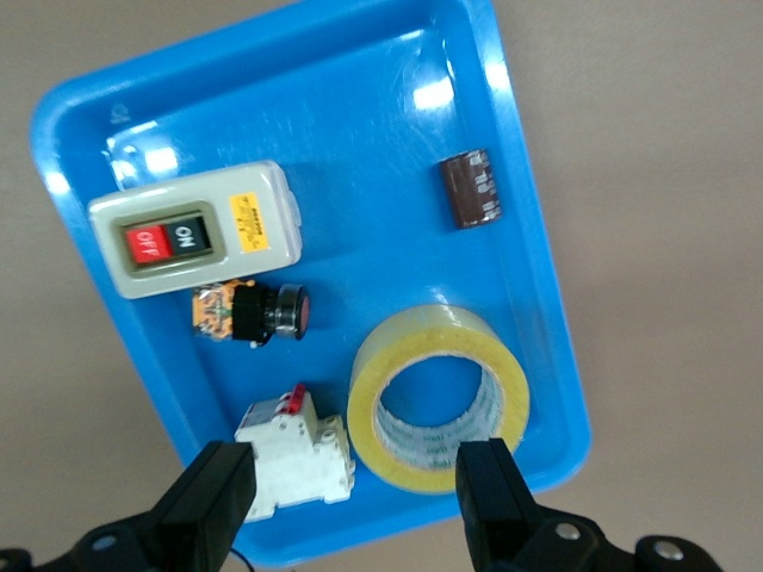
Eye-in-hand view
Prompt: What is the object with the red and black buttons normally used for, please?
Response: Switching electrical equipment on and off.

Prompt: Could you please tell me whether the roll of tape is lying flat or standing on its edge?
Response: The roll of tape is lying flat on its side, with its hole facing up.

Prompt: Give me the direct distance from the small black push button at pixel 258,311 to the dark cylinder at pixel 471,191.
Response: around 145mm

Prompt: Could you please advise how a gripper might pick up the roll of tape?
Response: Grip the ring's wall with one finger inside the hole and the other outside, then lift it straight up.

